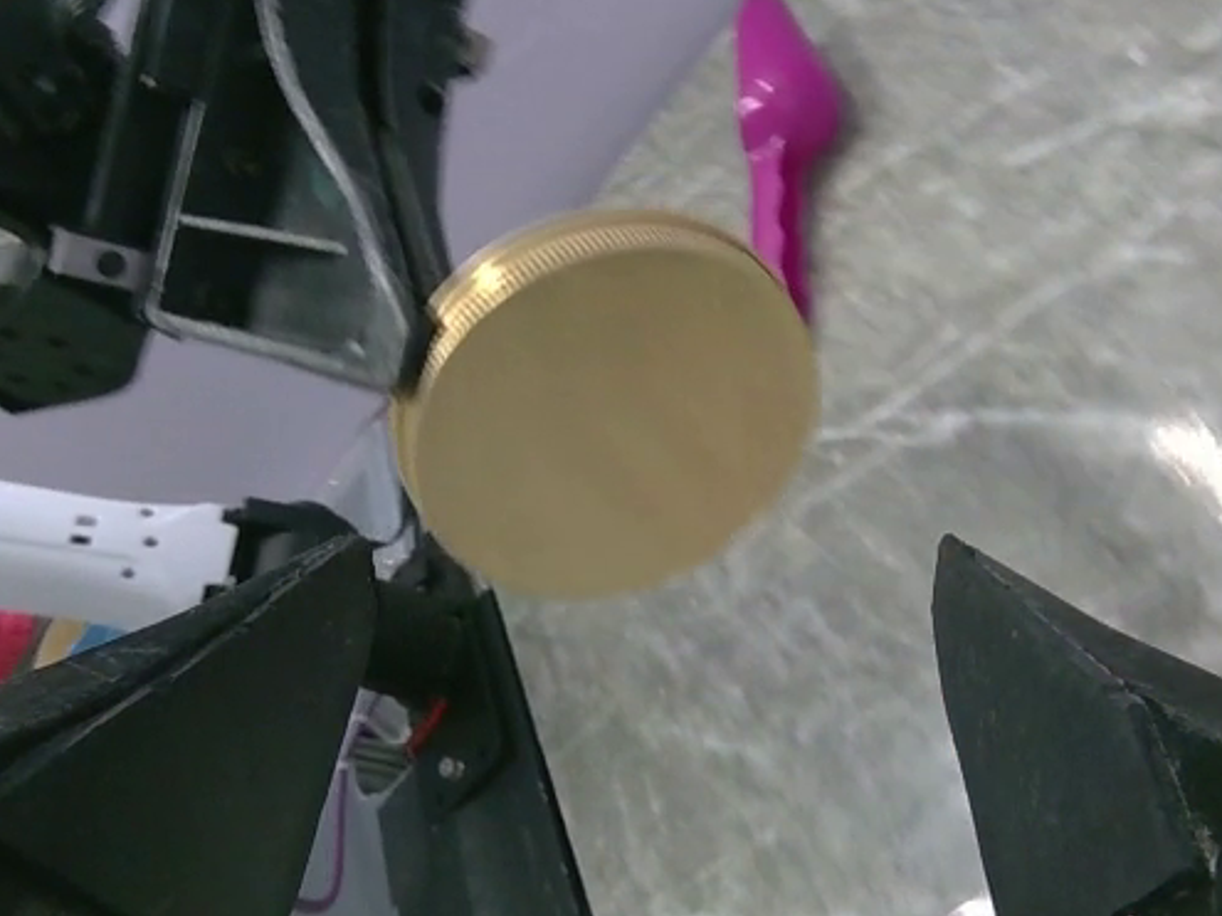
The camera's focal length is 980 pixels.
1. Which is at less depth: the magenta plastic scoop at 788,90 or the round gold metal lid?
the round gold metal lid
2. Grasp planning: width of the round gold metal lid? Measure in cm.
7.8 cm
